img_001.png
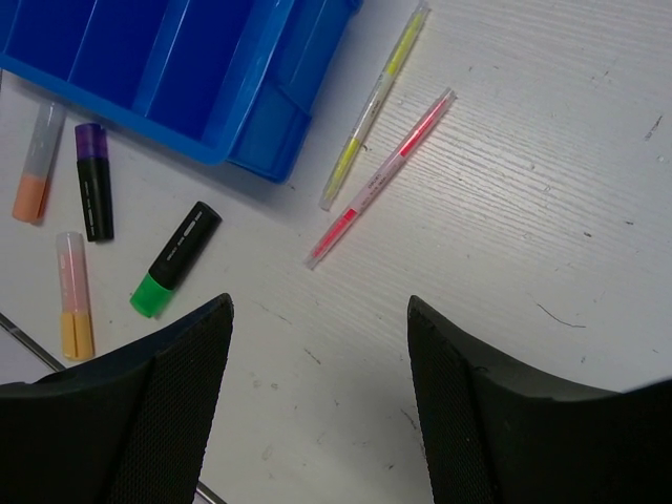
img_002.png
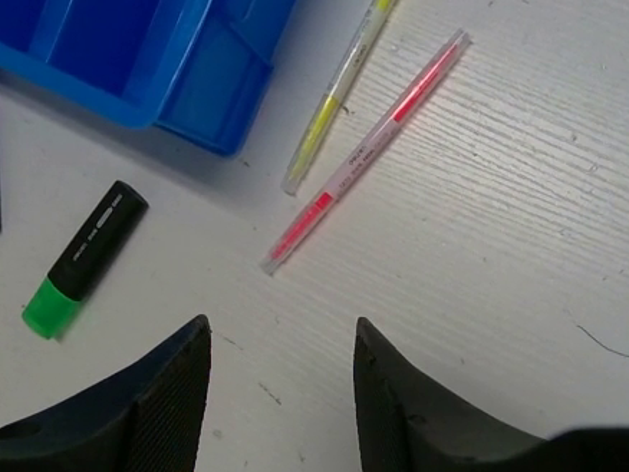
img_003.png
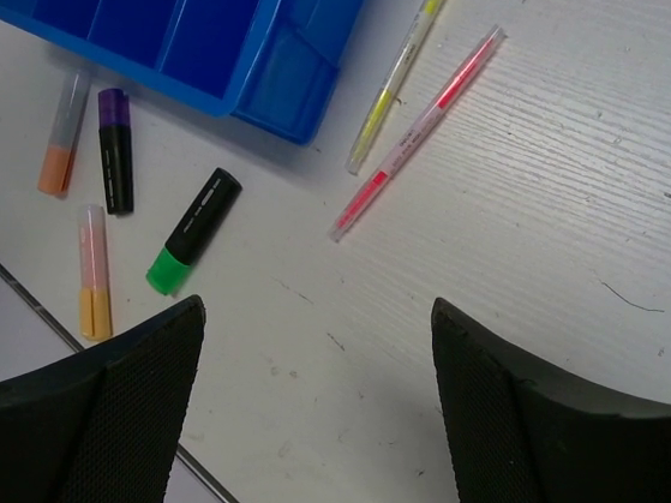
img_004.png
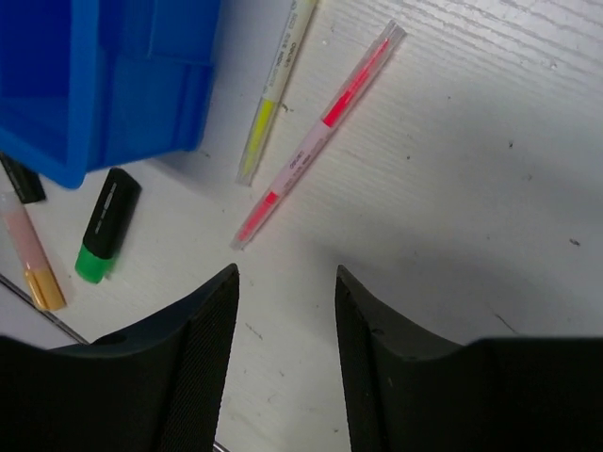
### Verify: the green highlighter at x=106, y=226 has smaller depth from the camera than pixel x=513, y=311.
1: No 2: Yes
1

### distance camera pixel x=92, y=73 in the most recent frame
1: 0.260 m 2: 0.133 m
2

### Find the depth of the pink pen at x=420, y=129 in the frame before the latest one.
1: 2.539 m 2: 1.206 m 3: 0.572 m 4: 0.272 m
4

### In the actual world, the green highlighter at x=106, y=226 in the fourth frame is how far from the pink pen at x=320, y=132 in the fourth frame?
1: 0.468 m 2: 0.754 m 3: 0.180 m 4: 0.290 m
3

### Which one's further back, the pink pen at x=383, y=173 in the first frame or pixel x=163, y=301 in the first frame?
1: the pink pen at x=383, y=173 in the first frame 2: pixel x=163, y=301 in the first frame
2

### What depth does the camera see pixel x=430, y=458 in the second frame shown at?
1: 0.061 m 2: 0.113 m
1

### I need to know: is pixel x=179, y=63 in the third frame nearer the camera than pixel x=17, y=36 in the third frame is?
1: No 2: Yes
2

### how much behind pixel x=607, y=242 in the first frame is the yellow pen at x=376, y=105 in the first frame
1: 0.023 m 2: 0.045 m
2

